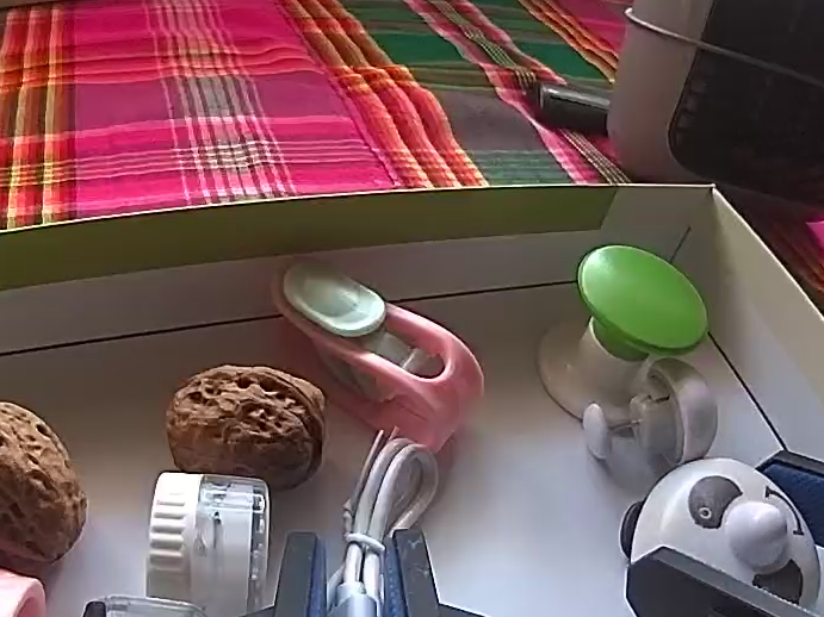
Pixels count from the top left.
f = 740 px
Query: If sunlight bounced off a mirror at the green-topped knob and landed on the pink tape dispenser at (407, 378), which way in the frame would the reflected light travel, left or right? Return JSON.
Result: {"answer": "left"}
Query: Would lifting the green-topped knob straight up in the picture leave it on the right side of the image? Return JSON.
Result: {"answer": "yes"}
